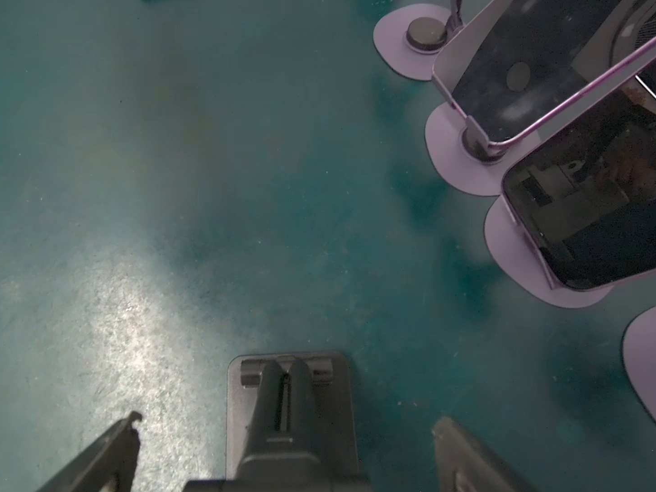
- Gripper vs the black-screened pale-edged phone at column 603, row 194 in the camera picture: move up or move down to point straight at it?
- up
- Where do I need to move, side to side and up and down, to be pointing at the stand at column 512, row 251? Give it in cm.
- 15.1 cm right / 0.3 cm up
- find the forward offset of the black-screened pale-edged phone at column 603, row 194 from the fingertips along the gripper's pointing direction
Give it in cm.
- approximately 7.2 cm
- The gripper must shift which way to line up with the black-screened pale-edged phone at column 603, row 194, left or right?
- right
- Estimate how much forward motion is left before the fingertips draw even with the stand at column 512, row 251. Give it in cm.
- approximately 11.9 cm
